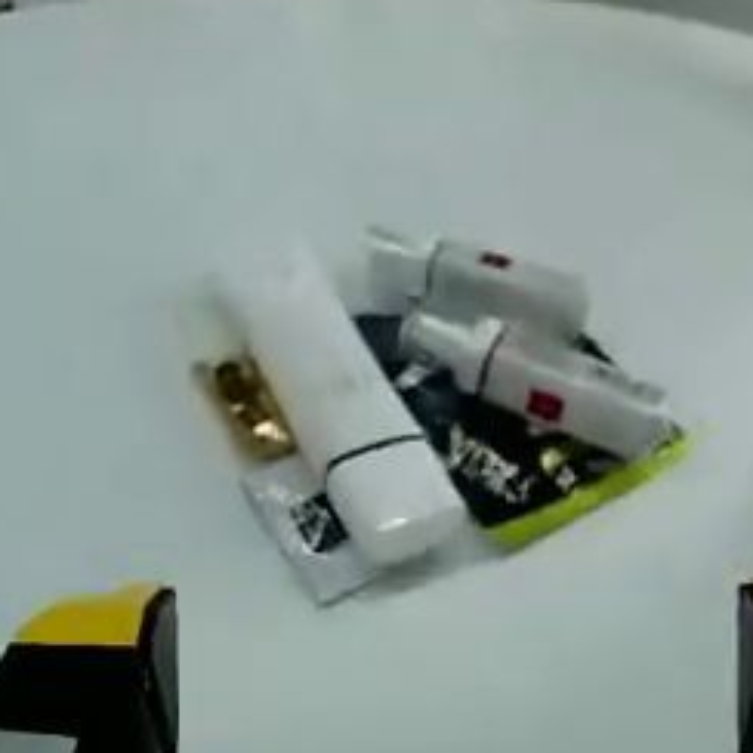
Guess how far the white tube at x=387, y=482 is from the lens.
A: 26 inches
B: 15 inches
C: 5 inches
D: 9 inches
D
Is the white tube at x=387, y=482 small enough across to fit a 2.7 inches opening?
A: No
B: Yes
B
